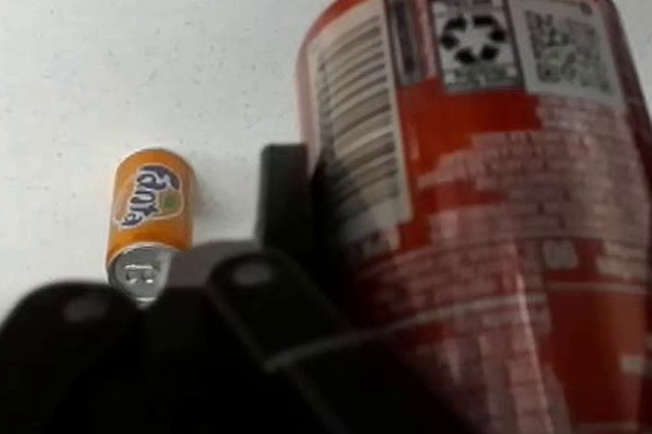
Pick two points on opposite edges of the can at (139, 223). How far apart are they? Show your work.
Physical size ≈ 5.3 cm
Opposite edges: (110, 221), (191, 228)
Size in pixels = √((191 - 110)² + (228 - 221)²) = 81 px
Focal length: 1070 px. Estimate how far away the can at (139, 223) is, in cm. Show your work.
Depth = focal length · physical size / size in pixels = 1070 · 5.3 / 81 = 70.0 cm
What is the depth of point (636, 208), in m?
0.143
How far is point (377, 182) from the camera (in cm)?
14.8
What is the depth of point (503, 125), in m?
0.145
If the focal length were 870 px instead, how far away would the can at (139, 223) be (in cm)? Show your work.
Depth = focal length · physical size / size in pixels = 870 · 5.3 / 81 = 56.9 cm
